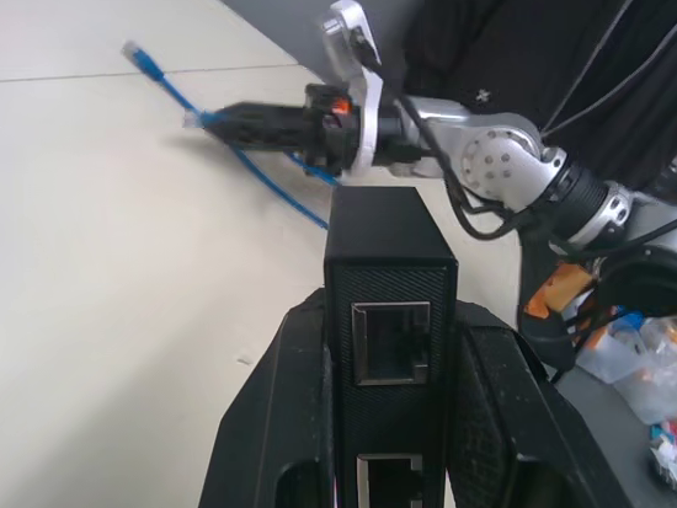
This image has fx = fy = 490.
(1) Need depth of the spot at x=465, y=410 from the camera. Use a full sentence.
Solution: Measured from the camera, the spot at x=465, y=410 is 0.071m away.
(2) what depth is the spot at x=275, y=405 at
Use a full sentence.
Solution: The camera sees the spot at x=275, y=405 at a depth of 0.063m.
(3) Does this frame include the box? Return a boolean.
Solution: true
